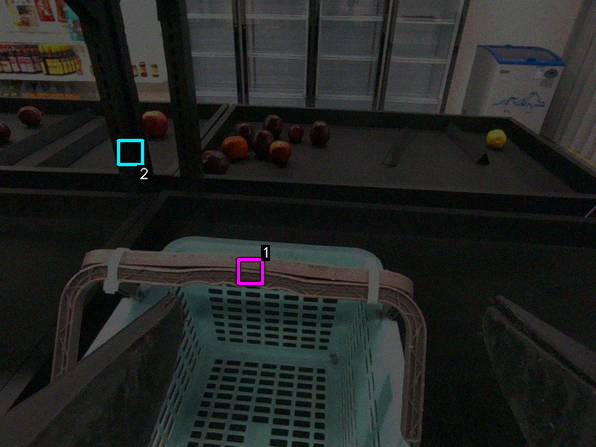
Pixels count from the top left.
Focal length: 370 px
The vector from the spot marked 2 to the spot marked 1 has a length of 68.7 centimetres.
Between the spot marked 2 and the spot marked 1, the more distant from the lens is the spot marked 2.
